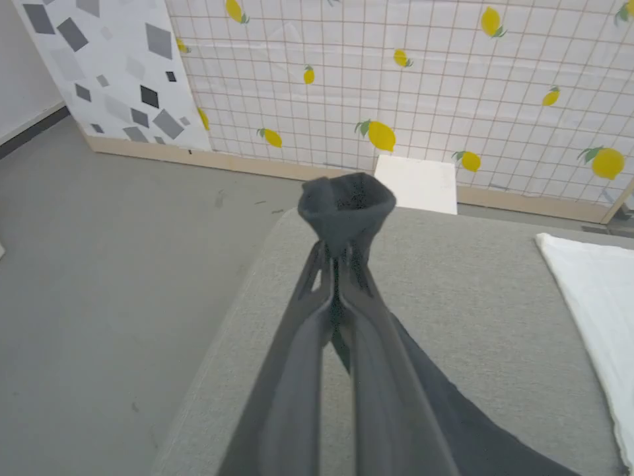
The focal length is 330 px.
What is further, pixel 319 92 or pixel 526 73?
pixel 319 92

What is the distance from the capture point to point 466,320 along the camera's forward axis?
35.6 centimetres

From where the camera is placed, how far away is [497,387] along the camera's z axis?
1.005ft

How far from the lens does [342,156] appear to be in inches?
39.90

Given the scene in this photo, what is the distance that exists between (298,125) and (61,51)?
79.2 centimetres

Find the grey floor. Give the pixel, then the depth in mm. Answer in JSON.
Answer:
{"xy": [66, 297], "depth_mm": 860}

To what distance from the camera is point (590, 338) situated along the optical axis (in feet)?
1.083

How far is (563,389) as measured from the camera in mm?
300

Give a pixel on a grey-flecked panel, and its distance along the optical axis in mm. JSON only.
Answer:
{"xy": [113, 73], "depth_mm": 994}

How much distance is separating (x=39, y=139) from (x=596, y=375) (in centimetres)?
202.7

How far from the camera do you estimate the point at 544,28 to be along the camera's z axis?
0.640 m

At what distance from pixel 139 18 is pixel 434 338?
3.445ft

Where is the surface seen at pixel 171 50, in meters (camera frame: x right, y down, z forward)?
(-0.410, -0.527, 0.891)

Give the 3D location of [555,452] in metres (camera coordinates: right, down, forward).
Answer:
(0.202, 0.182, 0.268)

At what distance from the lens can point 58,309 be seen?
0.836m

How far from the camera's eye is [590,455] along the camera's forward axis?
263 millimetres

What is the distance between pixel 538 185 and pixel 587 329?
70.4 cm

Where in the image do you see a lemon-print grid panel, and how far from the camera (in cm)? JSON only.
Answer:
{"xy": [430, 85], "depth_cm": 78.8}

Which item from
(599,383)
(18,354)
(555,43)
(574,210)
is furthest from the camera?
(574,210)

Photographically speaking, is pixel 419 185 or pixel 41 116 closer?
pixel 419 185
